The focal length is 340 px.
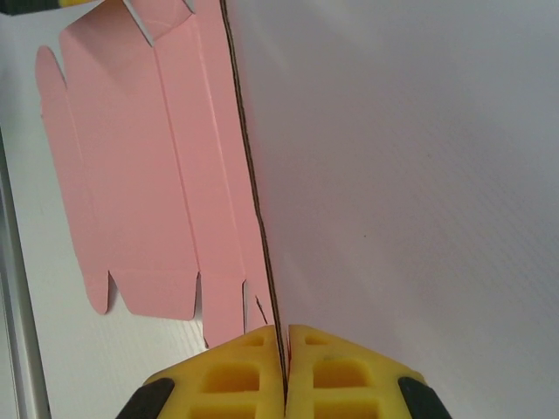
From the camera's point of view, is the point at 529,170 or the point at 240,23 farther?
the point at 240,23

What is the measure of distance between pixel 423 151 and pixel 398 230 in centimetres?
5.7

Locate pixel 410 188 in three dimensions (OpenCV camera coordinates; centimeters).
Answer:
(8.4, -1.4, 22.3)

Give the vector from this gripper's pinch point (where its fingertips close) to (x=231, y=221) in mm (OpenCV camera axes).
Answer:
(-28, -29, 91)

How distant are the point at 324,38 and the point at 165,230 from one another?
204 mm

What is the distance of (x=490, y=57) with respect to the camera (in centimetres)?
23.0

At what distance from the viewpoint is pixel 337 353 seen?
0.073m

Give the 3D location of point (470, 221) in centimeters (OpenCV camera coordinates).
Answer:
(11.4, 0.7, 20.4)

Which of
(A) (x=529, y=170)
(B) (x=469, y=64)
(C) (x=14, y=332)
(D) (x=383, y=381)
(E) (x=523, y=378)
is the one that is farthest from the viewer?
(C) (x=14, y=332)

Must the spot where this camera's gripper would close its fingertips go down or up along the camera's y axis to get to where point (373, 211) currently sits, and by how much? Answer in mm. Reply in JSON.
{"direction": "up", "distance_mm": 34}

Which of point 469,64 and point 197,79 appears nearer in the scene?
point 197,79

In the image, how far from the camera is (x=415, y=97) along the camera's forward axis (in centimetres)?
24.0

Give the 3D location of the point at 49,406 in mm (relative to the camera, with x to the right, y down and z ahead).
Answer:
(-182, 155, 266)

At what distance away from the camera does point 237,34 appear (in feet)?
1.055

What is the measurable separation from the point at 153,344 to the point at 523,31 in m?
0.338

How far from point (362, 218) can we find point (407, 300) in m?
0.058

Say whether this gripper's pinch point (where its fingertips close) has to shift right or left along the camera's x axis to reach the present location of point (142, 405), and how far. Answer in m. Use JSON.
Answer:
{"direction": "left", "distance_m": 0.024}

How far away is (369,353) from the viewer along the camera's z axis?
0.074m

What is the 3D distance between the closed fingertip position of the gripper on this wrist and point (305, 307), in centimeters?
13.2

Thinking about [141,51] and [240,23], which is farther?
[240,23]

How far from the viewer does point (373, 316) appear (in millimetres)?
207

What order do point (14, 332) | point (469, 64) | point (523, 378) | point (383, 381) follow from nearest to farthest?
point (383, 381), point (523, 378), point (469, 64), point (14, 332)

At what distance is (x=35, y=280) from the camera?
0.309m

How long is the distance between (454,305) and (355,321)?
5.7 centimetres

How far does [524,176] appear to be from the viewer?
0.661ft

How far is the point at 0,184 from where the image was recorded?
0.371m

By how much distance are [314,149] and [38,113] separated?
34.0cm
